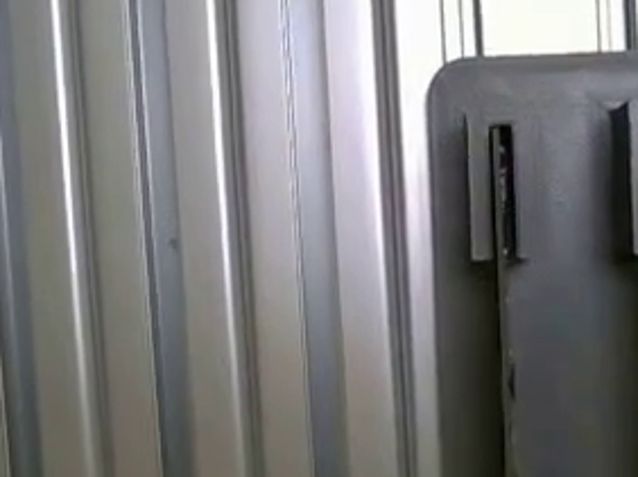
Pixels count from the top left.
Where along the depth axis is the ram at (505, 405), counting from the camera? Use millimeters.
192 millimeters

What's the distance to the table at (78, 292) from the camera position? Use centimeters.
24.4 centimeters

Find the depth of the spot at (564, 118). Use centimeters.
21.4 centimeters

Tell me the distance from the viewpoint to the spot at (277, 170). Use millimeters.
236 millimeters

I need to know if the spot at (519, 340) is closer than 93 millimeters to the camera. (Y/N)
N

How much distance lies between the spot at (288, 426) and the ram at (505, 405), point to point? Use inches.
2.6 inches

